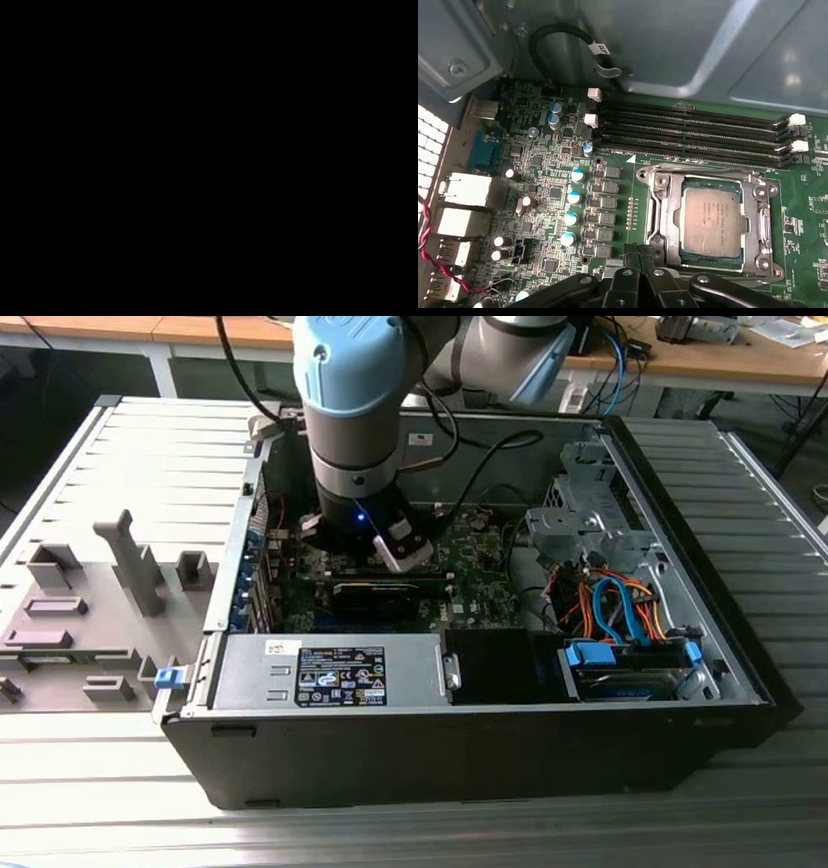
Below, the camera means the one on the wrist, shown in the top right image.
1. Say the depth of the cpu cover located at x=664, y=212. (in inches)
6.5
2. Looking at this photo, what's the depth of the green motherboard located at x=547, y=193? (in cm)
17.2
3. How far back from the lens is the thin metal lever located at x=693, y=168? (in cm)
17.8
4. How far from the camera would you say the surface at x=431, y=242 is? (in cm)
13.7
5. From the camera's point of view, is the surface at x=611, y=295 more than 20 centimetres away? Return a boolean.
False
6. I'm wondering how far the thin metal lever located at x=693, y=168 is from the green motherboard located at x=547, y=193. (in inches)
4.0
